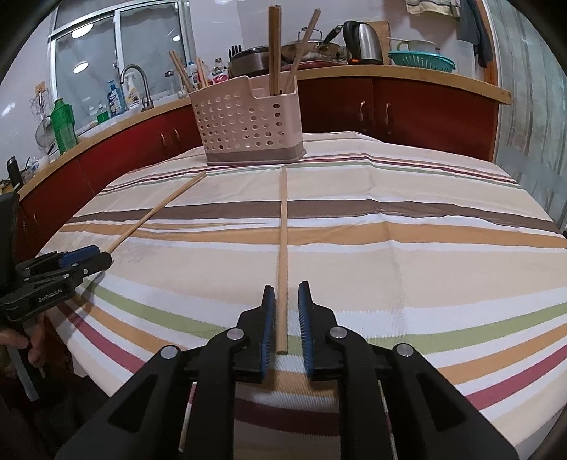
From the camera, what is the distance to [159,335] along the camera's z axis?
11.7cm

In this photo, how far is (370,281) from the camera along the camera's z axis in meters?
0.132

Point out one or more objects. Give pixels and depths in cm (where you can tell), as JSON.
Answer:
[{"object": "kettle", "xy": [361, 42]}, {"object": "red kitchen counter", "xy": [408, 106], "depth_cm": 46.2}, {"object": "teal colander", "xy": [422, 60]}]

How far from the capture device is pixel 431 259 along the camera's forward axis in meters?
0.135

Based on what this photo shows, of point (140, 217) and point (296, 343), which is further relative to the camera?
point (140, 217)

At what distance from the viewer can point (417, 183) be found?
22.6 cm

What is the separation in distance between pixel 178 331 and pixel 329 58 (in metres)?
1.147

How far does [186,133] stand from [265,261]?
93.5 cm

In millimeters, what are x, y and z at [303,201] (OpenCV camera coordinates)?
(20, -39, 221)

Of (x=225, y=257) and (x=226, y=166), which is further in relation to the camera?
(x=226, y=166)

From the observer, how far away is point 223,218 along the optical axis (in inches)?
8.59

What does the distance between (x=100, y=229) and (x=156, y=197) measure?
0.384 feet

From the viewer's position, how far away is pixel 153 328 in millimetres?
122

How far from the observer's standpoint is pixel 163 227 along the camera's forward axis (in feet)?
0.741

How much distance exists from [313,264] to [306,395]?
8.9 centimetres

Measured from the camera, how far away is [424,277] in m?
0.125

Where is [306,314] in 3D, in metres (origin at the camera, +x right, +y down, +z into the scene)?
(0.010, 0.034, 0.094)

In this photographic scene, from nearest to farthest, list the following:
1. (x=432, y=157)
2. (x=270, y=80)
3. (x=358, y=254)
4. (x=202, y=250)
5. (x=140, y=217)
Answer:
(x=358, y=254) → (x=202, y=250) → (x=270, y=80) → (x=140, y=217) → (x=432, y=157)
